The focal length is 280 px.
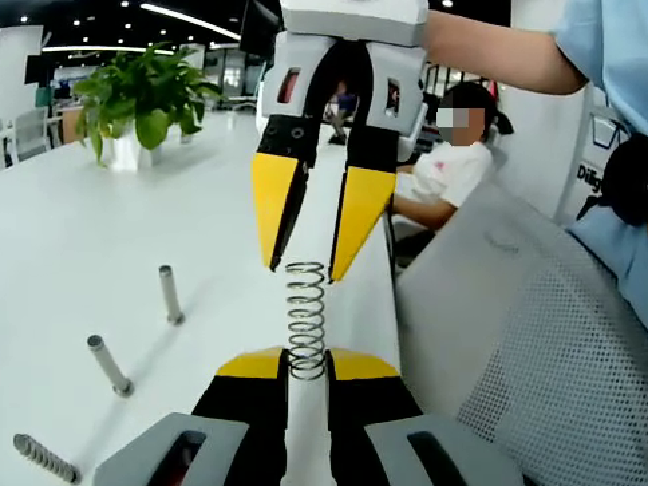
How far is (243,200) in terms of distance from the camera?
18.90 inches

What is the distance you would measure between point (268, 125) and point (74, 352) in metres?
0.243

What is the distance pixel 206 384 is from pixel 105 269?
0.641ft

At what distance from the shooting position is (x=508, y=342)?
0.176 m

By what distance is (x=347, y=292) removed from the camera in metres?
0.307

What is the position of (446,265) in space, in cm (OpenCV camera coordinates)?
(12.4, 2.4, 26.8)

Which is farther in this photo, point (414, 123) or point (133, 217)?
point (133, 217)

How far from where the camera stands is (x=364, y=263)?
365 mm

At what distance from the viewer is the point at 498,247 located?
216 millimetres

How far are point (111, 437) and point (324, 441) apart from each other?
14.8cm

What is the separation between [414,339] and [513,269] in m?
0.115

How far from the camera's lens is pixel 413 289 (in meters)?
0.300

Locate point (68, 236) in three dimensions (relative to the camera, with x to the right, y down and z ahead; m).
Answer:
(-0.366, -0.004, 0.286)

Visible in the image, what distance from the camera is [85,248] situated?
276 millimetres

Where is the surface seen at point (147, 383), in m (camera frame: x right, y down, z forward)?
(-0.129, 0.110, 0.165)

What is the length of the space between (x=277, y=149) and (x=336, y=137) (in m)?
1.095

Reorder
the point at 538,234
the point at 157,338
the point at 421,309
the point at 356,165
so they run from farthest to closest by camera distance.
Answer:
the point at 421,309 > the point at 157,338 > the point at 538,234 > the point at 356,165

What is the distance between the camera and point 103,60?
11.717 ft

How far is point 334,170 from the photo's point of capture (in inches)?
28.66

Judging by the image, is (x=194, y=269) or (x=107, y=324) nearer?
(x=107, y=324)

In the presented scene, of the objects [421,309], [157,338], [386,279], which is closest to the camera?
[157,338]

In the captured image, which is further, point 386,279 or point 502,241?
point 386,279

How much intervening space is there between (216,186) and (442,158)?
0.821m
